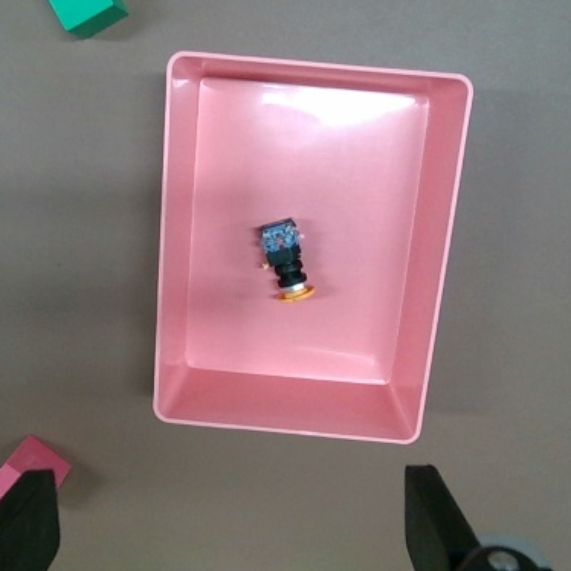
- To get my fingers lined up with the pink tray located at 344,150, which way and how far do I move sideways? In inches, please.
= 3.4 right
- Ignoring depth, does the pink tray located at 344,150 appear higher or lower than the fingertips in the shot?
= higher
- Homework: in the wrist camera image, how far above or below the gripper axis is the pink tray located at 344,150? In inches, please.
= 4.6 up
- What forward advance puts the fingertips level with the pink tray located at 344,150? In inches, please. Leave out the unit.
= 16.6
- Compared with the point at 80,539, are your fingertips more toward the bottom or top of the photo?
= top
